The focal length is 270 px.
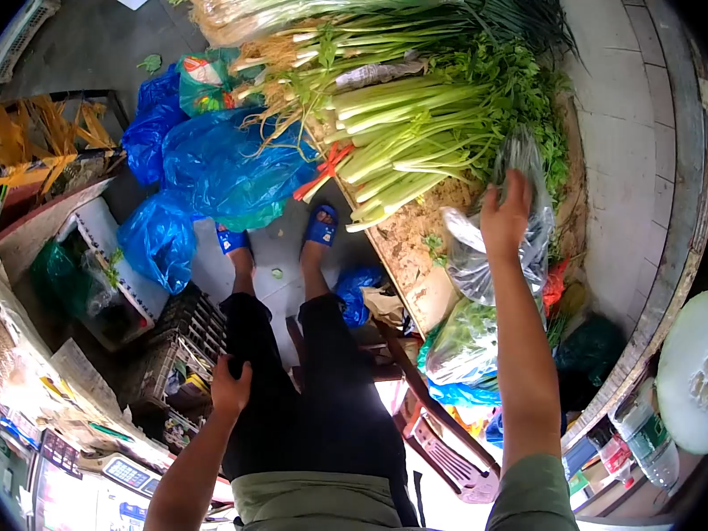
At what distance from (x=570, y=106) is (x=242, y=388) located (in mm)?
1161

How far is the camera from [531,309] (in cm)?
34.3

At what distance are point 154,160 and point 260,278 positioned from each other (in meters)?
0.657

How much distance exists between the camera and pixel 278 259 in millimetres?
1096

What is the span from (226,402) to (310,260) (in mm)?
639

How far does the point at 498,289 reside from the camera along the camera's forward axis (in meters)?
0.387

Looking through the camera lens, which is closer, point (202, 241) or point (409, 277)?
point (409, 277)

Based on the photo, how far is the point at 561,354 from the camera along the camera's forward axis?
85.2 centimetres

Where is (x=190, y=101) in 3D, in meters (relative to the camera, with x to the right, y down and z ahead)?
(-0.445, -0.454, 0.546)

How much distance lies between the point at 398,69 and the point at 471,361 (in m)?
0.711

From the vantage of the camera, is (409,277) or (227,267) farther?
(227,267)

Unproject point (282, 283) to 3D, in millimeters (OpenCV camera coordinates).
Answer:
(-308, 80, 1154)

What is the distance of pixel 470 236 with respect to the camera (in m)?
0.476

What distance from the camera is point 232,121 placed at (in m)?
0.578

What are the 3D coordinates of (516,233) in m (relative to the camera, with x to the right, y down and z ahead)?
(0.273, -0.053, 0.395)

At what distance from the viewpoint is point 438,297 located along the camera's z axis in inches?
27.06

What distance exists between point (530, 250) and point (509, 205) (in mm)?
132

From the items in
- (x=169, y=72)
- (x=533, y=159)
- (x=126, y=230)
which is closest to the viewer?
(x=533, y=159)

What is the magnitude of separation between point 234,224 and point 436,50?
29.54 inches

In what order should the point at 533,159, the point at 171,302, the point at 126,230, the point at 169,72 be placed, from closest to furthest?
the point at 533,159 < the point at 169,72 < the point at 126,230 < the point at 171,302

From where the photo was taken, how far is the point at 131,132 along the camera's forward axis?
56.0 centimetres

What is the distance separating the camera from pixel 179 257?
2.901ft
